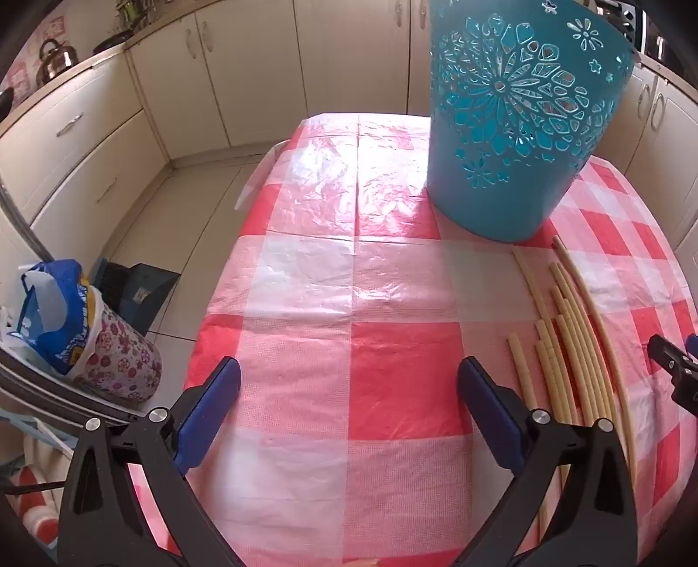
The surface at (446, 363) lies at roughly 4.1 inches from the camera.
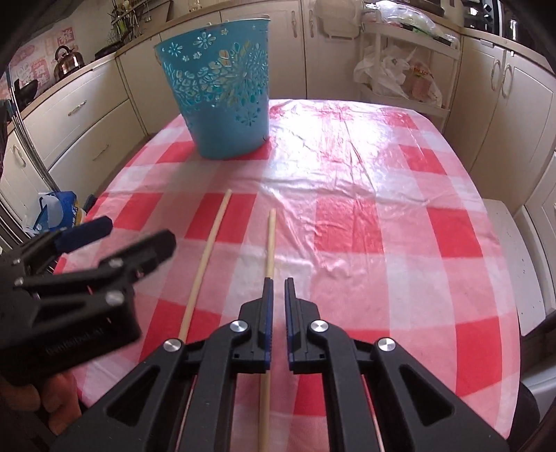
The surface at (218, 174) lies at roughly 8.7 inches from the camera.
